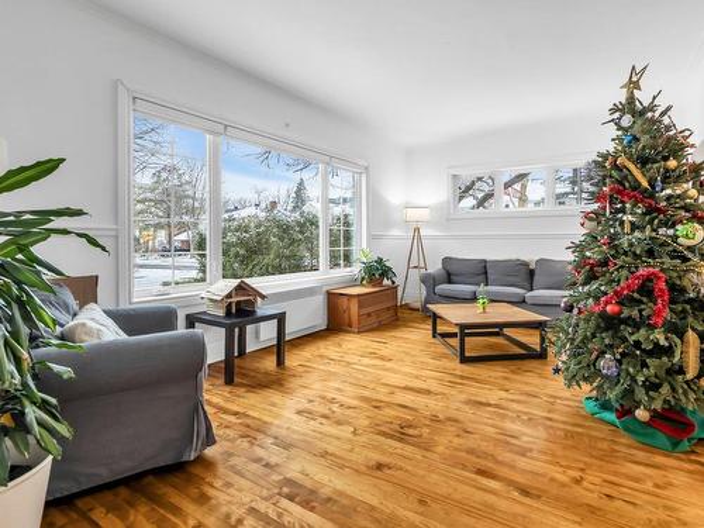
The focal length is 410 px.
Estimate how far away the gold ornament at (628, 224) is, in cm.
226.0
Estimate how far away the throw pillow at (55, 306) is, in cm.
204.5
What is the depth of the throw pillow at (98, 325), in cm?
180.5
